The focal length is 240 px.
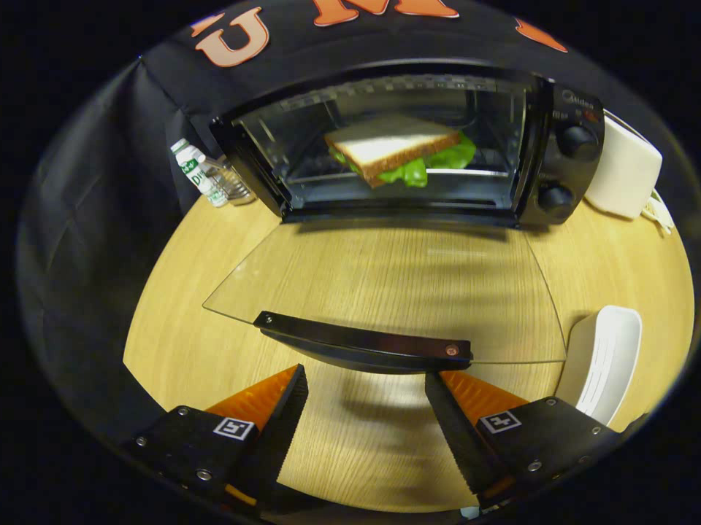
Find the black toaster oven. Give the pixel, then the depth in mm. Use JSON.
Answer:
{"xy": [542, 157], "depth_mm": 118}

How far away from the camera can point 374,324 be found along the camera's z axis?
19.4 centimetres

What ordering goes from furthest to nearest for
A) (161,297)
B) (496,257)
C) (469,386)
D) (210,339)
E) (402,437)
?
(161,297) → (210,339) → (496,257) → (402,437) → (469,386)

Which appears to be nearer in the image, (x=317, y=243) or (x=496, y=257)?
(x=496, y=257)

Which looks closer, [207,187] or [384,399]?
[384,399]

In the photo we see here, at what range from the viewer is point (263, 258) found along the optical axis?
0.28 meters

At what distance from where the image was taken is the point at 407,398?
153 millimetres

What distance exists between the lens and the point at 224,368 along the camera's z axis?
8.37 inches

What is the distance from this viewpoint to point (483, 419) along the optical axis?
62mm

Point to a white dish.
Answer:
(604, 364)

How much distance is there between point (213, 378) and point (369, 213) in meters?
0.28

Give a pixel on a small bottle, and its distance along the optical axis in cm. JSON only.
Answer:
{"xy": [199, 171], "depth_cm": 33.0}

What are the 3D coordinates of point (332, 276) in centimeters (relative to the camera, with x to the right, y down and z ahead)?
(-1.7, 1.6, 23.2)

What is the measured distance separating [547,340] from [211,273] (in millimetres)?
396

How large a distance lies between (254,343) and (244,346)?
0.01 m

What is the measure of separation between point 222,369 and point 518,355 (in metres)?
0.29

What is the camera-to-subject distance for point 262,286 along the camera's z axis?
0.835 ft

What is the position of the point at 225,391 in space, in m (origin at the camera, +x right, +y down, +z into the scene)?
(-0.136, 0.157, 0.195)

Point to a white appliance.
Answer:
(626, 171)

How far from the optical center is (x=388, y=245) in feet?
0.76

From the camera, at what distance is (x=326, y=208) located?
0.26m
